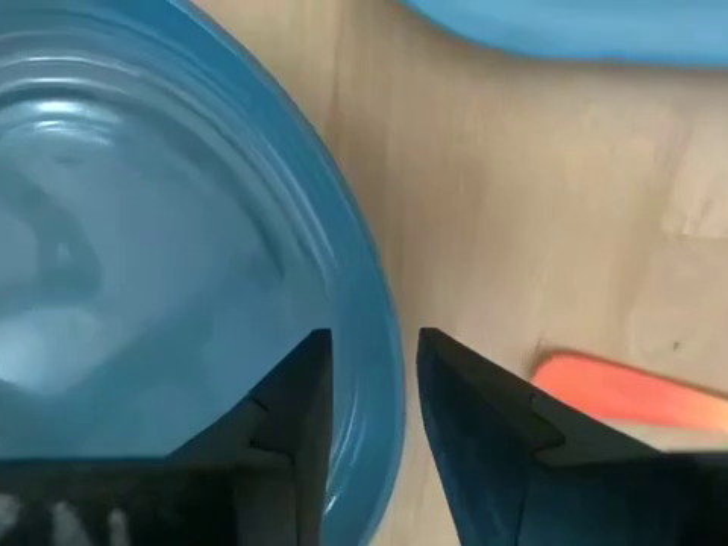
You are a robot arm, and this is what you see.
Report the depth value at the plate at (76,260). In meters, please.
0.18 m, roughly.
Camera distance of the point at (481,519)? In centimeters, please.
The camera is 7 cm from the point at (481,519).
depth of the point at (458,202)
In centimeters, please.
Depth: 16 cm.
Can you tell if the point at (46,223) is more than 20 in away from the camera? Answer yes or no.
No
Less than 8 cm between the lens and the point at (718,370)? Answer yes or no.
No
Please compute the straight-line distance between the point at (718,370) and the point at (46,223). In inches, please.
Best guess: 9 in.
